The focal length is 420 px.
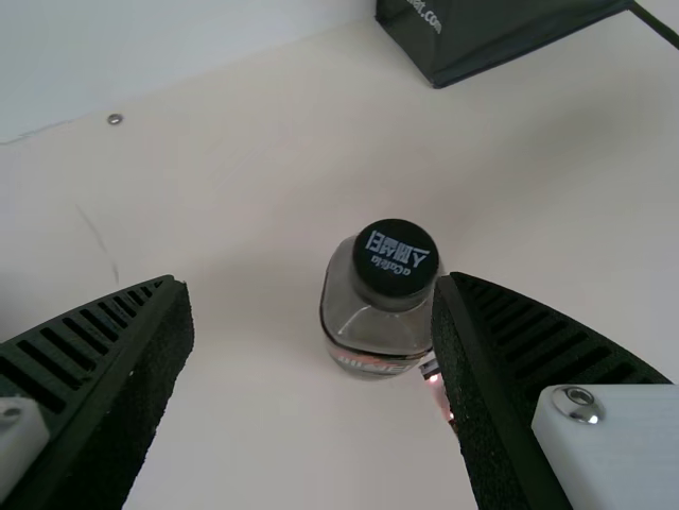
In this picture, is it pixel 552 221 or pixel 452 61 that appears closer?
pixel 552 221

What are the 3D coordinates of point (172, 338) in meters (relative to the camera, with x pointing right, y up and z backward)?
(-0.043, -0.023, -0.106)

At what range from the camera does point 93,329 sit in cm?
9.2

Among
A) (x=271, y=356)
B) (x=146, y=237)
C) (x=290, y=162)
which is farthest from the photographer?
(x=290, y=162)

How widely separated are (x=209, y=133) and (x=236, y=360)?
230mm

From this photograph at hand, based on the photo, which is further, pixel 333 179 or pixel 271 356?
pixel 333 179

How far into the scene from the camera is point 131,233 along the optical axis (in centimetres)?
37.1

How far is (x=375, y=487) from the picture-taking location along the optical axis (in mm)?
288

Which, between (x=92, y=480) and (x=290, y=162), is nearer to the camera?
(x=92, y=480)

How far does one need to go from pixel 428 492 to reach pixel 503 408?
0.847ft

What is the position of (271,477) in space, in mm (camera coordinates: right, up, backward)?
(-48, -162, -290)

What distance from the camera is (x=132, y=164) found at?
0.40 metres

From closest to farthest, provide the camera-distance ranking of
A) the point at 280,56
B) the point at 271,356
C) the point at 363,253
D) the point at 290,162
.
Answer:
the point at 363,253, the point at 271,356, the point at 290,162, the point at 280,56

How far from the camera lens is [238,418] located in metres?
0.31

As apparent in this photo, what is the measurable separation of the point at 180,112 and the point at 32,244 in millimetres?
188

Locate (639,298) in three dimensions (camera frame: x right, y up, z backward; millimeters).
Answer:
(254, -42, -347)

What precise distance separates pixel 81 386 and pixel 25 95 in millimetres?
429

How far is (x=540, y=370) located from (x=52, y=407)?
0.09m

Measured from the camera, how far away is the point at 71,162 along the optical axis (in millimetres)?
402

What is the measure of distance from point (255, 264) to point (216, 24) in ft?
0.82

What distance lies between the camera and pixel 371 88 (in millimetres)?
443

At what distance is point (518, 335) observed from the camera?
0.303 ft

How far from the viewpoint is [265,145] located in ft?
1.35
